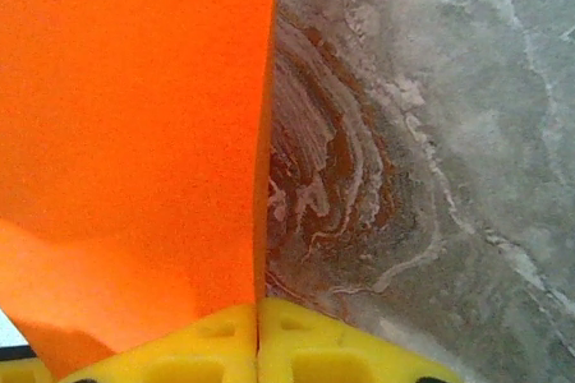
the orange paper at (x=70, y=120) left/right of gripper = Left.
the orange paper at (x=70, y=120) up/down from approach axis (gripper frame) = Up 3.3 centimeters.
forward reach from fingertips to the orange paper at (x=70, y=120) = 2.1 centimeters.
